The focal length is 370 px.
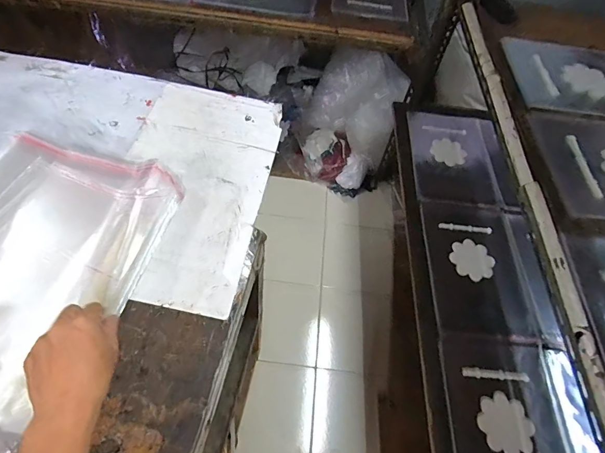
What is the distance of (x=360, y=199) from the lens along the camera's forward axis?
1.741 m

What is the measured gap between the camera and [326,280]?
62.76 inches

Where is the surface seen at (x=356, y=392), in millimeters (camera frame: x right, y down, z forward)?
(189, 580, 1318)

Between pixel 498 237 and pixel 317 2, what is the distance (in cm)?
98.7

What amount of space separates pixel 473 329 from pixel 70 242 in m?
0.906

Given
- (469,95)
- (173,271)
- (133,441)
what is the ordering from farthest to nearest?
(469,95), (173,271), (133,441)

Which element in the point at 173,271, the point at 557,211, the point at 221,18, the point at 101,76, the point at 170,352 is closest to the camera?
the point at 170,352

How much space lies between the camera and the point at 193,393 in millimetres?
486

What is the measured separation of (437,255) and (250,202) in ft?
2.028

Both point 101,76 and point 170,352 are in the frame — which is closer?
point 170,352

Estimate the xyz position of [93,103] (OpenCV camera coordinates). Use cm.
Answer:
(-42.9, -25.1, 74.3)

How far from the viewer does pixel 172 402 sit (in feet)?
1.569

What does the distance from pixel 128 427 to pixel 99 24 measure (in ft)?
6.454

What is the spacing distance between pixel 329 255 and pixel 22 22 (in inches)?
84.54

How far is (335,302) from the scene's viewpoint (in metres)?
1.579

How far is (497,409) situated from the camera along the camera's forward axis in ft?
2.773

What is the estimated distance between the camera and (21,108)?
725 mm

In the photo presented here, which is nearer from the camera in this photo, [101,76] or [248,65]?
[101,76]

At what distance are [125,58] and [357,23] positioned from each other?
1229mm

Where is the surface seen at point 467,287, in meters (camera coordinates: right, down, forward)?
(0.438, 0.161, 1.008)

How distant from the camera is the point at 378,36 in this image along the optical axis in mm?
1199

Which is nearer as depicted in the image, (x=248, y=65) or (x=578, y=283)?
(x=578, y=283)

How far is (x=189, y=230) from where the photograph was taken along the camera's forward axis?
0.599 metres
